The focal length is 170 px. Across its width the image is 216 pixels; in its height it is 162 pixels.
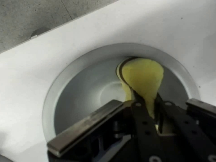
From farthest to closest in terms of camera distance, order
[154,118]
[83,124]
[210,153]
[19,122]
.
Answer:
1. [19,122]
2. [154,118]
3. [83,124]
4. [210,153]

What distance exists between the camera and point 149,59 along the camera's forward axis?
0.509 ft

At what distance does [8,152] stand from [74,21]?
157mm

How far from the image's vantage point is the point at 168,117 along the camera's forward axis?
109 millimetres

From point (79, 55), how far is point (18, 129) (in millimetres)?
103

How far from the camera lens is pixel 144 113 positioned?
0.11m

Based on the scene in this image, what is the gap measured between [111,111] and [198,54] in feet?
0.34

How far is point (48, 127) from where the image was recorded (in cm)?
17.8

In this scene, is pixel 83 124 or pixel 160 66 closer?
pixel 83 124

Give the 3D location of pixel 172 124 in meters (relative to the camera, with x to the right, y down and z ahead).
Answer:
(0.040, 0.027, 0.101)

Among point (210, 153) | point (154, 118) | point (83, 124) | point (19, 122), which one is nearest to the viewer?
point (210, 153)

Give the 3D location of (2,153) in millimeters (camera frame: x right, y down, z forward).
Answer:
(-114, 79, 185)

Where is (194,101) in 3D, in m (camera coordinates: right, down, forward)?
(0.069, 0.016, 0.129)

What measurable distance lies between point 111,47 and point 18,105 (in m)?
0.11

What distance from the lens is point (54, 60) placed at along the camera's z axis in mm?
159

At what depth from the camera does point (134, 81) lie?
149mm

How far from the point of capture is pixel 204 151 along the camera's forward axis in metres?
0.07

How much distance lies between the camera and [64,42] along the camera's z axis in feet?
0.51

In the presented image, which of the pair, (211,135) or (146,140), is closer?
(146,140)

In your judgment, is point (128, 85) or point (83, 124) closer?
point (83, 124)

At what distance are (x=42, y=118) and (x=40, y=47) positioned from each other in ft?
0.24

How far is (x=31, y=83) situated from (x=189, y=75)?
0.15 m

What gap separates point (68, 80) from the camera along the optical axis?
0.17m
